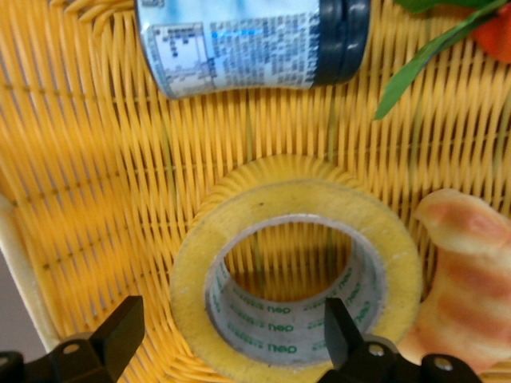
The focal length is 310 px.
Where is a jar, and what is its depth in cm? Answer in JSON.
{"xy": [247, 44], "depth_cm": 10.5}
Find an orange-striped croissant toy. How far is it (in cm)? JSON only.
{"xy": [463, 264], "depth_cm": 15.4}
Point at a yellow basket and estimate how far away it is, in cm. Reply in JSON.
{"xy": [89, 159], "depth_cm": 15.5}
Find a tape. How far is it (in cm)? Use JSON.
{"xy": [192, 279], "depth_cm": 12.9}
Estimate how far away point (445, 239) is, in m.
0.155
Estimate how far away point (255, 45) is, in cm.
10.6
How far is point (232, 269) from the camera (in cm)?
19.0
